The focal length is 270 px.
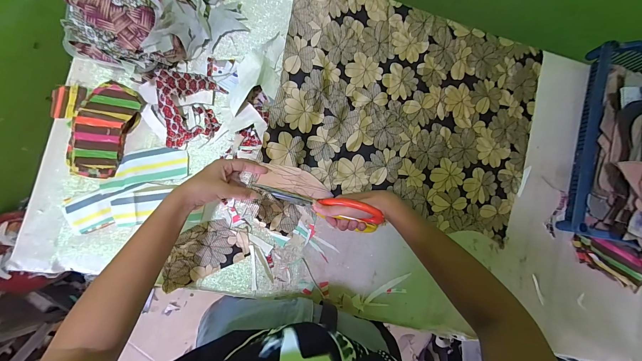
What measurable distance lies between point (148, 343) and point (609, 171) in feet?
4.91

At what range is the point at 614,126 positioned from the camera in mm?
520

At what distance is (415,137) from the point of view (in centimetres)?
52.0

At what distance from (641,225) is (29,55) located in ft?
4.14

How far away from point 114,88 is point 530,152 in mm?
766

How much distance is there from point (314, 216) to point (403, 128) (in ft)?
0.77

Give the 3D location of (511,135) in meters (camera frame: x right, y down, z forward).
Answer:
(0.383, -0.090, 0.551)

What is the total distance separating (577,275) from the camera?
0.55 metres

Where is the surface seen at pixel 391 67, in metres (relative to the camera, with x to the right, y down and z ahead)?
(0.134, -0.216, 0.522)

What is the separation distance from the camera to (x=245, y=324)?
0.37m

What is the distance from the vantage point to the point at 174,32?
1.389ft

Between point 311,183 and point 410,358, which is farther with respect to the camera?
point 410,358

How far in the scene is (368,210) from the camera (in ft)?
1.25

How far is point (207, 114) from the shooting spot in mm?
471

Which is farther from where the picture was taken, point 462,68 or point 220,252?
point 462,68

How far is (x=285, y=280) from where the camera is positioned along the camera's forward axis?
478 millimetres

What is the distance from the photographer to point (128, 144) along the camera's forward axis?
1.500 feet

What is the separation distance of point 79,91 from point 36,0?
1.100 feet

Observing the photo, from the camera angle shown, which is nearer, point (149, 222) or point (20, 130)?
point (149, 222)

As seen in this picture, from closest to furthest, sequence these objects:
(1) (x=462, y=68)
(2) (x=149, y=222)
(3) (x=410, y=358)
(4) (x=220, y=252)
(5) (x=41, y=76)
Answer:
(2) (x=149, y=222), (4) (x=220, y=252), (1) (x=462, y=68), (5) (x=41, y=76), (3) (x=410, y=358)

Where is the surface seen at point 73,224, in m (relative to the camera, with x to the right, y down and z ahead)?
(-0.374, 0.067, 0.414)

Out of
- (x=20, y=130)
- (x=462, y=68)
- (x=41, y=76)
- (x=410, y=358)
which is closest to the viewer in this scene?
(x=462, y=68)

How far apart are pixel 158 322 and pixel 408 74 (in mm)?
1271
